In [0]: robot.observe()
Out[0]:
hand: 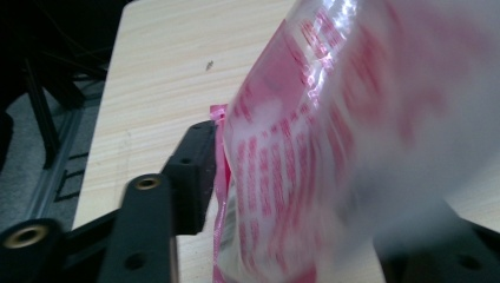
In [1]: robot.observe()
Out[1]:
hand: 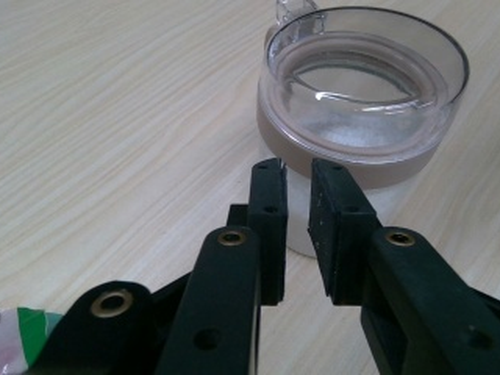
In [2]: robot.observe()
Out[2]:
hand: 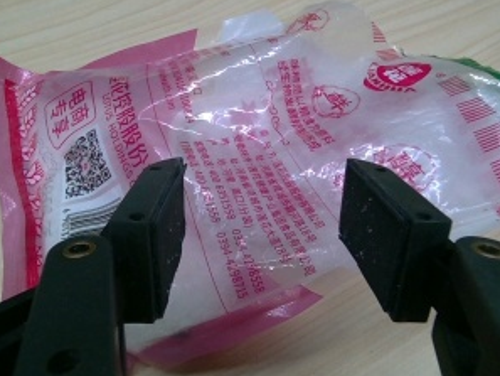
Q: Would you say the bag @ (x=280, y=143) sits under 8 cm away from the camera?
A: no
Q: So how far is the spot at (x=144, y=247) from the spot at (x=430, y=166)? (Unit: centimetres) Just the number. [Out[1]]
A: 19.5
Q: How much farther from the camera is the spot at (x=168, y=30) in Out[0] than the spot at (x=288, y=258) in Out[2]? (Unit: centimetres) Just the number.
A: 19.9
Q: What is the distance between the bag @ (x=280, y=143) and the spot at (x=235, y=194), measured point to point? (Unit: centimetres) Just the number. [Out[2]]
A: 2.7
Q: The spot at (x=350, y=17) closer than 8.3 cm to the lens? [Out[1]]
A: no
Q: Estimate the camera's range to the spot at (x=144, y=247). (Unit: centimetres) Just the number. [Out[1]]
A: 20.1
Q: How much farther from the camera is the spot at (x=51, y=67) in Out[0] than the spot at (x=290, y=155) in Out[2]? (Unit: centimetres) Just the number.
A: 93.5
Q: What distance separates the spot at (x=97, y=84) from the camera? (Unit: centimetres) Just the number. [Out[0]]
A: 131.5
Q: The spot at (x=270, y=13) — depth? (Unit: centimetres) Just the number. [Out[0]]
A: 30.9
